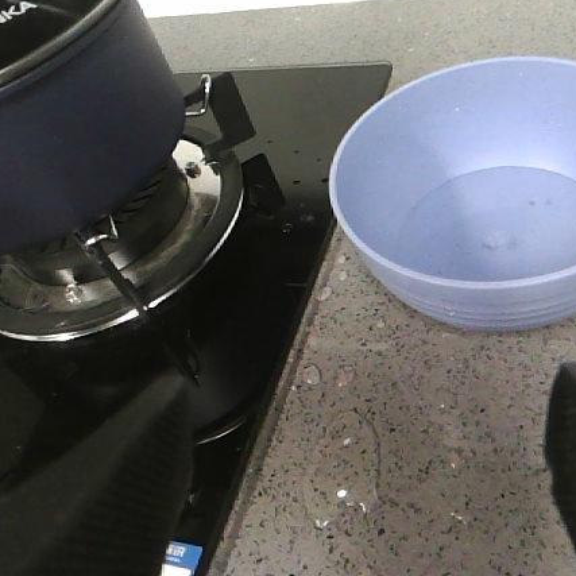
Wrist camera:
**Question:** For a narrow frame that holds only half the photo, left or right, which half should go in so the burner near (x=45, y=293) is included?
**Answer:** left

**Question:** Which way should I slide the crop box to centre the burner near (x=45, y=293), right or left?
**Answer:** left

